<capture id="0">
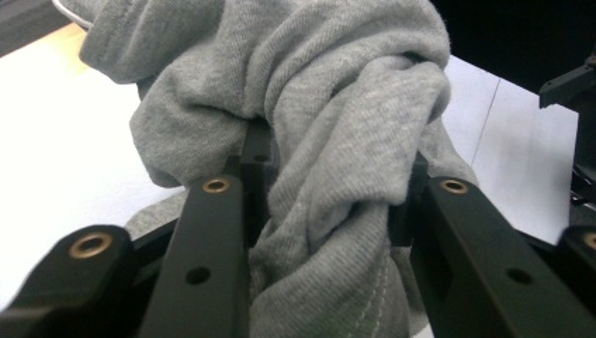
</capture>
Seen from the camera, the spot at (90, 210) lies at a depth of 243 millimetres.
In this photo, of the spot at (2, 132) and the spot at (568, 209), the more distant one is the spot at (568, 209).
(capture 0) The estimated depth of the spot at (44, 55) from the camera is 325 millimetres.
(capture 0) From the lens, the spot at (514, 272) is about 56 millimetres away.
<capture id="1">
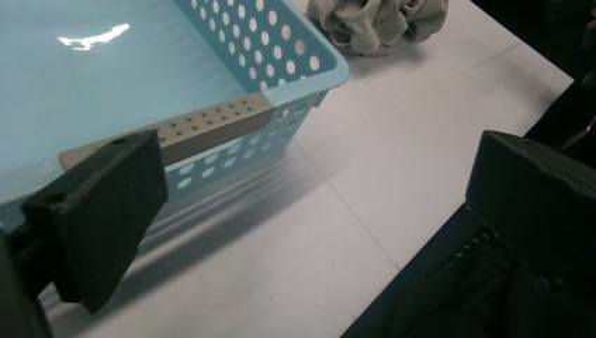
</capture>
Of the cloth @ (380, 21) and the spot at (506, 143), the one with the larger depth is the cloth @ (380, 21).
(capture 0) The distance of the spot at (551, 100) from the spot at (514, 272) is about 302 millimetres.
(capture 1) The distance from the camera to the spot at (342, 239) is 207 millimetres.
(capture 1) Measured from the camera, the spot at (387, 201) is 239 millimetres away.
